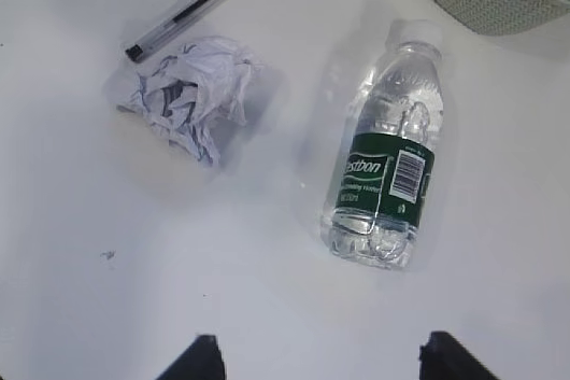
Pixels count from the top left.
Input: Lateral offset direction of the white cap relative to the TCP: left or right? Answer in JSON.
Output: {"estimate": "right"}
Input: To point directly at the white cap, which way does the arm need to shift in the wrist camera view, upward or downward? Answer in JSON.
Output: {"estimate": "up"}
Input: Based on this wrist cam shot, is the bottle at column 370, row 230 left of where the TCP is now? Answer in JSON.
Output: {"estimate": false}
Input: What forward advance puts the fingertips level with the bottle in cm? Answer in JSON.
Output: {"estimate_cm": 21.6}
